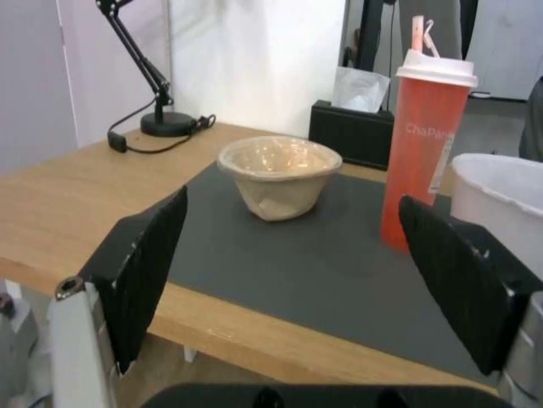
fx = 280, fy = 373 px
Q: Let me know how far beyond pixel (428,344) pixel (517,36) sits along the viewing direction. I need it in centimetres. Just the number.
A: 193.8
Q: Let me know how far beyond pixel (413,312) pixel (392,251) sits along the viewing direction. I need it in centimetres. Just the number.
A: 8.9
Q: Let me know how far beyond pixel (462,91) pixel (130,69) sits along the viewing direction. I need it in centimetres. Just the number.
A: 60.4
Q: Estimate how far from the lens pixel (397,331) is. I need it in centimetres. Just the number.
A: 26.1
